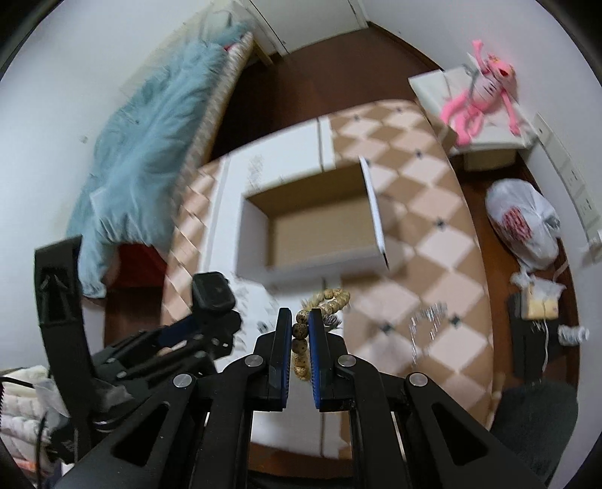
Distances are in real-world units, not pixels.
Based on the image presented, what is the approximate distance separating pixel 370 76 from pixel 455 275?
1401 millimetres

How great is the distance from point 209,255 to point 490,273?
0.758 metres

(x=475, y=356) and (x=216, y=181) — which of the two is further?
(x=216, y=181)

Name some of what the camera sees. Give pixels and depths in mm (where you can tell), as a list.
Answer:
- plastic bag [523, 226]
- tan beaded bracelet [331, 299]
- band [300, 346]
- box [320, 222]: 327 mm
- pink plush toy [485, 98]

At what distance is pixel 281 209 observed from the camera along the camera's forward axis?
355mm

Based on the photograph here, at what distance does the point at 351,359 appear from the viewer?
7.6 centimetres

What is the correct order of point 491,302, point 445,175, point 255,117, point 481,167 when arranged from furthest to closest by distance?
1. point 255,117
2. point 481,167
3. point 491,302
4. point 445,175

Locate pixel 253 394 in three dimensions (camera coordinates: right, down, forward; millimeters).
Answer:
(-15, 44, 63)

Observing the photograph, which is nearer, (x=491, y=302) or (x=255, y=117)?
(x=491, y=302)

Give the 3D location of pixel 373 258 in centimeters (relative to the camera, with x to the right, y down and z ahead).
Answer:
(7.5, 0.3, 23.0)

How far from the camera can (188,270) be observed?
1.405 ft

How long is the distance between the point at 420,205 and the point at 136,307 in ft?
5.323

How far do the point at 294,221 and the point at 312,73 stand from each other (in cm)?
159.0

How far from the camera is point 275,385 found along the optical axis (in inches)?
2.63

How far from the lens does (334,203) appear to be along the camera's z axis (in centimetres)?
32.5

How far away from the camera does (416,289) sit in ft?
0.800

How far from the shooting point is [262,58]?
1.586 meters

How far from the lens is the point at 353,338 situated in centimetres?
25.8
